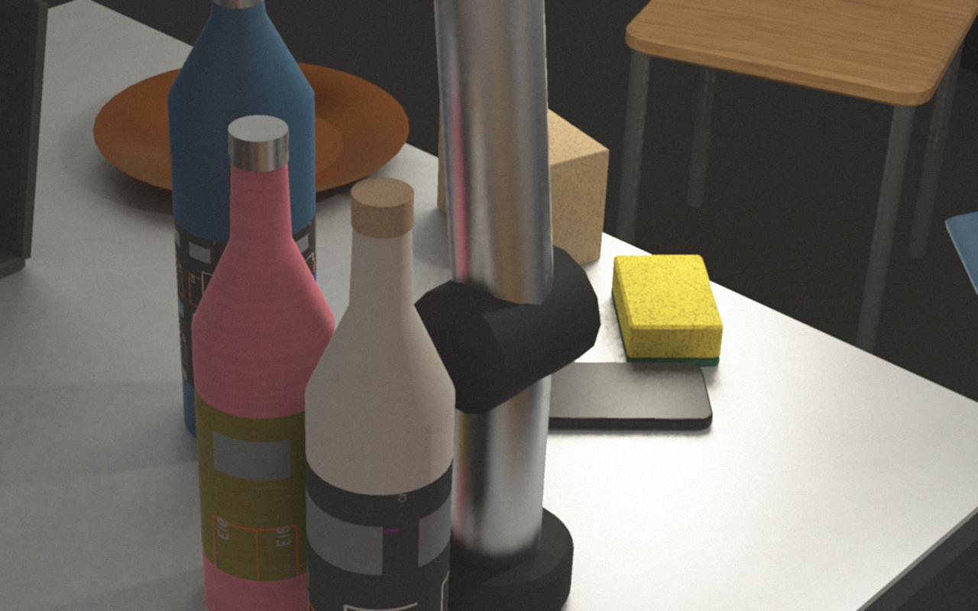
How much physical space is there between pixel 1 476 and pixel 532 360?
0.39 m

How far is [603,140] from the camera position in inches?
135.73

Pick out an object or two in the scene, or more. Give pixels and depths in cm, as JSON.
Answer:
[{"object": "phone", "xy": [629, 396], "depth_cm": 129.8}, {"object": "bottle", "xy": [379, 431], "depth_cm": 94.0}]

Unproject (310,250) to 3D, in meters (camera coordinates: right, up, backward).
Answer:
(-0.111, 0.034, -1.195)

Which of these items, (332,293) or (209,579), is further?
(332,293)

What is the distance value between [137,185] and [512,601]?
0.61 metres

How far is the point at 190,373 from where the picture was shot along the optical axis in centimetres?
122.7

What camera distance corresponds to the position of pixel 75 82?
1705 millimetres

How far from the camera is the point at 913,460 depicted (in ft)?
4.13

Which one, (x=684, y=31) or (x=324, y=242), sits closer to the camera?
(x=324, y=242)

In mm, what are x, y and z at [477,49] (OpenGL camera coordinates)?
(-5, 126, -943)

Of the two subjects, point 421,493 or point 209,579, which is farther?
point 209,579

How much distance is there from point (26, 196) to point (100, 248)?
8.0 cm

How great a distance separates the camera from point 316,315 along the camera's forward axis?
3.307 feet

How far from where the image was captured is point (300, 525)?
1057 mm

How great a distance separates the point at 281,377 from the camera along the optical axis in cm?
100.1

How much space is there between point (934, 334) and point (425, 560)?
6.751ft

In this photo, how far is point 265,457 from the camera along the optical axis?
102.5 cm
